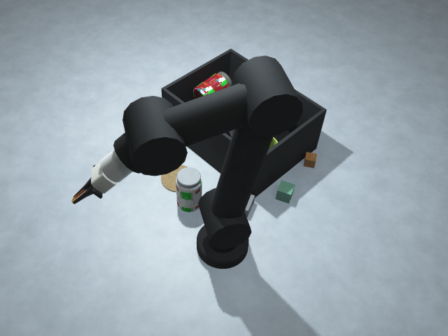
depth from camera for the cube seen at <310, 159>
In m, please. 1.52
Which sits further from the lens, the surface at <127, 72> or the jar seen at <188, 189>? surface at <127, 72>
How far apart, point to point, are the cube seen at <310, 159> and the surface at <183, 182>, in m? 0.43
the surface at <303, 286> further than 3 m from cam No
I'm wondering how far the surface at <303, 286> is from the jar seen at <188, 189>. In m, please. 0.39
